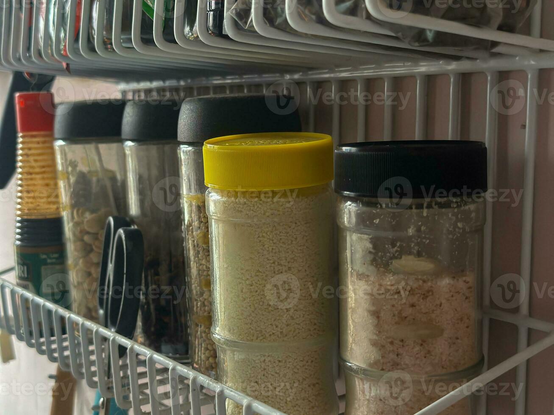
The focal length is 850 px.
- Work out how long the black plastic lid at pixel [411, 168] is.
- approximately 7.2 cm
- Of the ribbed yellow cap at pixel [267, 161] and the spice jar at pixel [196, 198], name the bigger one.
- the spice jar
- How wide is the spice jar at pixel [196, 198], for grasping purposes?
- approximately 7.8 cm
- depth from camera for the red bottle cap at pixel [34, 112]
- approximately 62.4 cm
- What's the red bottle cap at pixel [34, 112]'s width?
- approximately 2.9 cm
- Please tell me the depth of the black plastic lid at pixel [411, 168] as seen from the camera.
- approximately 39.6 cm
- Give an estimate of the overall length of the jar with black lid at pixel [157, 223].
- approximately 16.8 cm
